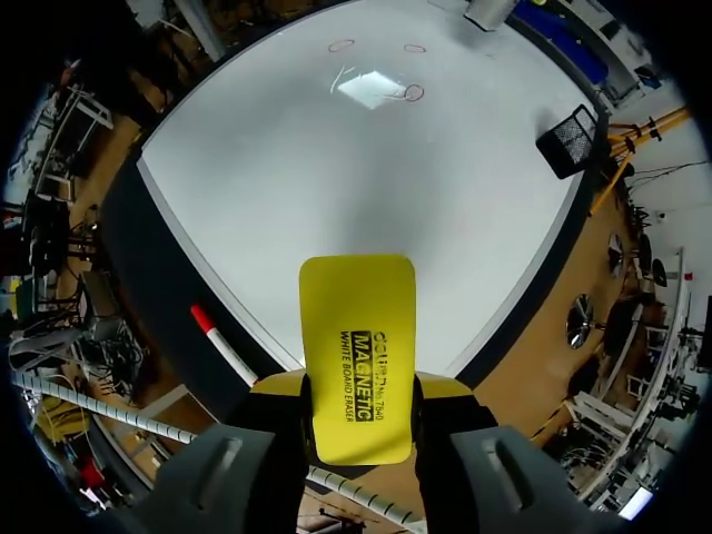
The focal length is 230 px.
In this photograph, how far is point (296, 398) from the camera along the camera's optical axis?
0.077 m

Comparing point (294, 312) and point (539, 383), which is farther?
point (539, 383)

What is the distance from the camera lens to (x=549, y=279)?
24.8 centimetres

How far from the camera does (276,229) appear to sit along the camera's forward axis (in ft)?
0.770

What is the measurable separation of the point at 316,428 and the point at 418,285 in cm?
18.0

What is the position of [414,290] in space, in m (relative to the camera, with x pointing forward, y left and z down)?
(0.095, -0.022, 0.008)

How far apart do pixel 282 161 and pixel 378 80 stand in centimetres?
17.6

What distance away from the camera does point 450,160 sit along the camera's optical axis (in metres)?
0.240

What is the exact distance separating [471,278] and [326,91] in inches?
11.58

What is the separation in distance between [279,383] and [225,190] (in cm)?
24.3

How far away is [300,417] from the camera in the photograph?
6.7cm

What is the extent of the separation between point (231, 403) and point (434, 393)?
0.280 metres

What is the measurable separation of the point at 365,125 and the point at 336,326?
0.244 metres

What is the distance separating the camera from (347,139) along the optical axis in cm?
23.7

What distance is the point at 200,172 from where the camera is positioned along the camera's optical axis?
0.233 meters

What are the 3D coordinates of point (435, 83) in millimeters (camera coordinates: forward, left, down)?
(241, -105, -267)

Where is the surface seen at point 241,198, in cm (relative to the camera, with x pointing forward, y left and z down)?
(23.4, 13.6, -8.4)

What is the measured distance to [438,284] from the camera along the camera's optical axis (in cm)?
23.9

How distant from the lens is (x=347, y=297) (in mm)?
93
